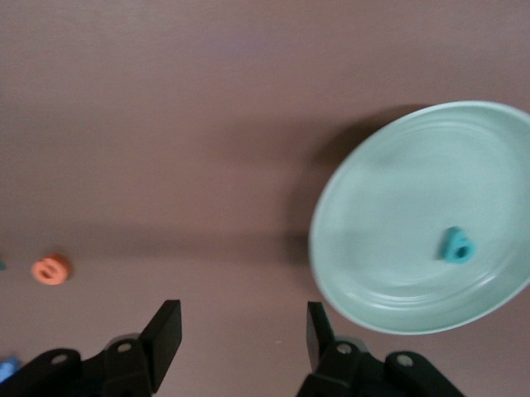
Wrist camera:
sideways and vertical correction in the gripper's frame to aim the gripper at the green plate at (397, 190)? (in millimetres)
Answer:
You'd move 115 millimetres right and 56 millimetres up.
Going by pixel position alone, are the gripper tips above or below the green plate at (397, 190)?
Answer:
In the photo, the gripper tips are below the green plate at (397, 190).
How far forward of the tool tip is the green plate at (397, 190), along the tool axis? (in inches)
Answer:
Approx. 3.8 inches.
